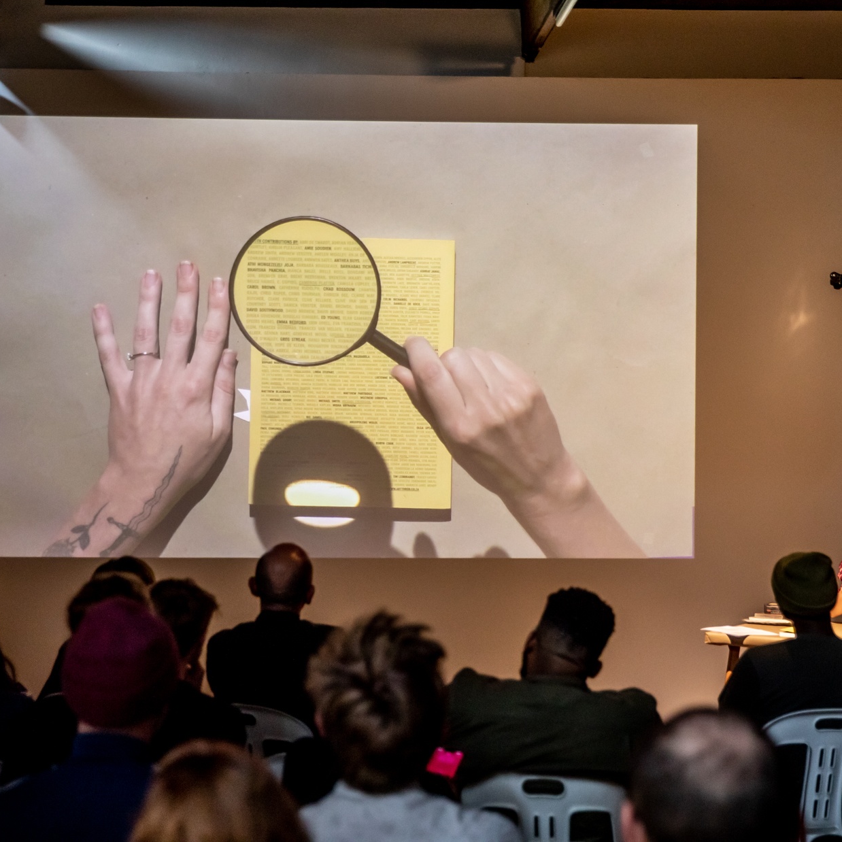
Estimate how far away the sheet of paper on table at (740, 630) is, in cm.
444.9
